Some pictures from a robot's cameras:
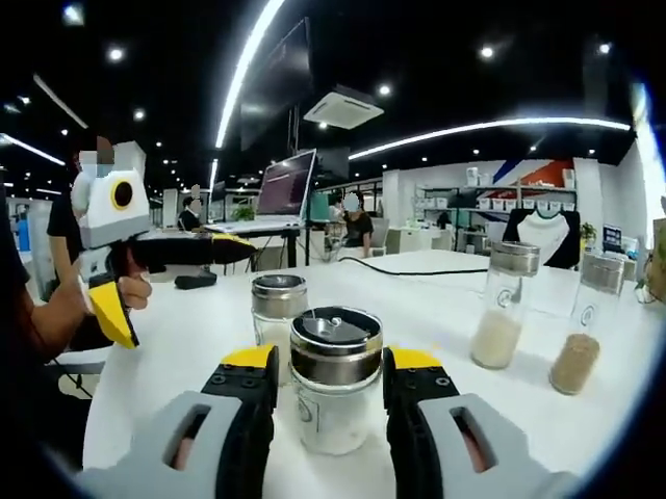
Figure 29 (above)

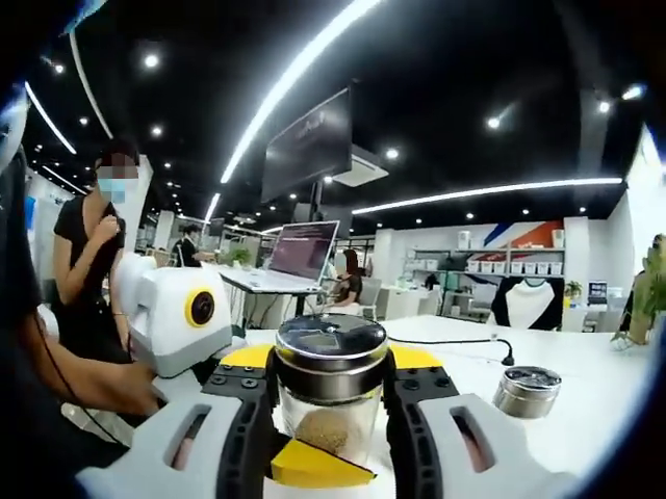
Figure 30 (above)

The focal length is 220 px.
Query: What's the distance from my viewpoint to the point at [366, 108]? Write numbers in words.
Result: ninety-one inches
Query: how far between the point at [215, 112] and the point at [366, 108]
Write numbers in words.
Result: eighty-six inches
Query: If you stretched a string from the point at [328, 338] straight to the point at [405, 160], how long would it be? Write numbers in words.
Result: one hundred forty-nine inches
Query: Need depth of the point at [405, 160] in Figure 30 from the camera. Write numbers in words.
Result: one hundred thirty-one inches
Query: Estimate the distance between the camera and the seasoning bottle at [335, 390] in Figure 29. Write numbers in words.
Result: three inches
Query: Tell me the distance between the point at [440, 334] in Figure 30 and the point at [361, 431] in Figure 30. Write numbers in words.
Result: twenty-nine inches
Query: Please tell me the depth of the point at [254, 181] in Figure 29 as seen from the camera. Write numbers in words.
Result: two hundred fifteen inches
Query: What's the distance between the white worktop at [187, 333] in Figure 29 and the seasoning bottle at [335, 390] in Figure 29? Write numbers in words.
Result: nine inches
